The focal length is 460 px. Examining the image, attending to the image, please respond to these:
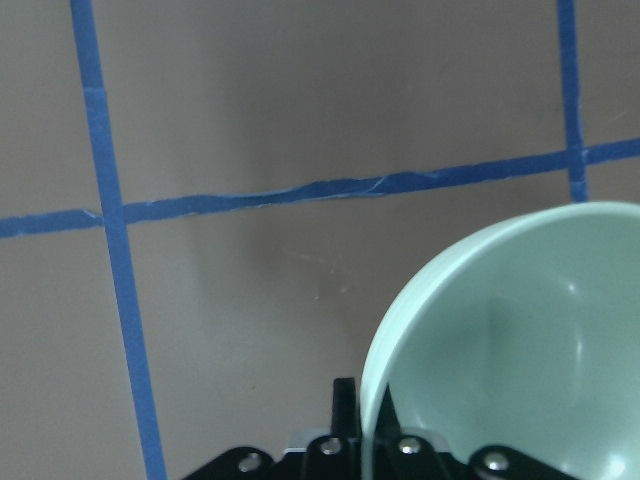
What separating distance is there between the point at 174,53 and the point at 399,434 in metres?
0.20

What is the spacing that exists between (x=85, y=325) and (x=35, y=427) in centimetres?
5.9

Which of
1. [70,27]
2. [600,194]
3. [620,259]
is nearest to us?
[620,259]

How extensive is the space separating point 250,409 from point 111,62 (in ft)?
0.61

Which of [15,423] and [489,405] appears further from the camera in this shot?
[15,423]

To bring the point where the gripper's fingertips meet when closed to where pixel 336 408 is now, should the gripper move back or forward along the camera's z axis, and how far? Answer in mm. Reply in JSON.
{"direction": "back", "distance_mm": 23}

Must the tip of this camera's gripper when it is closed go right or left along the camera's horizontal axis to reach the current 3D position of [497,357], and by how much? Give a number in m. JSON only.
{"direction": "right", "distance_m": 0.059}

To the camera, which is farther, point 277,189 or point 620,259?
point 277,189

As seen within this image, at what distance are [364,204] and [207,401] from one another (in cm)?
13.0

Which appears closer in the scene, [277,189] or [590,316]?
[590,316]

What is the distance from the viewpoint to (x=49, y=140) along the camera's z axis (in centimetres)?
22.1

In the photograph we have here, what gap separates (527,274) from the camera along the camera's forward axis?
176mm

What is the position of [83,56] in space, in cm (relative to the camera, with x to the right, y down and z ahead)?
(-11.5, -8.7, 21.9)

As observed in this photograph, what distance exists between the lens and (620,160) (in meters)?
0.25

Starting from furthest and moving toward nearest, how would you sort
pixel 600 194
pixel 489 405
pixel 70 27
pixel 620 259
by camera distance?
pixel 600 194 > pixel 70 27 > pixel 489 405 > pixel 620 259

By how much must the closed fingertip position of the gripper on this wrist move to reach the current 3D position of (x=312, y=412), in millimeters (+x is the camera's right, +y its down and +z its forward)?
(-18, 32, 82)

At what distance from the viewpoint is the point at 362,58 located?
9.10 inches

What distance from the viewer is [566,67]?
0.795 ft

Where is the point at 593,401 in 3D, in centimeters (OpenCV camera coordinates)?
(10.7, 6.4, 18.2)

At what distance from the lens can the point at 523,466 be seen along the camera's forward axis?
4.03 inches

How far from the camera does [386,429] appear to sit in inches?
4.91

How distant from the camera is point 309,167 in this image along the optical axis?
0.23 m

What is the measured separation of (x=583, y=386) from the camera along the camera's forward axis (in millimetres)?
184

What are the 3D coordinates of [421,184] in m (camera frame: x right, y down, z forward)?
(0.050, -0.028, 0.240)

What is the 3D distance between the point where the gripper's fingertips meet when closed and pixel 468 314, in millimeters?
58

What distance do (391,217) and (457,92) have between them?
0.238ft

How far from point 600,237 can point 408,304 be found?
71 millimetres
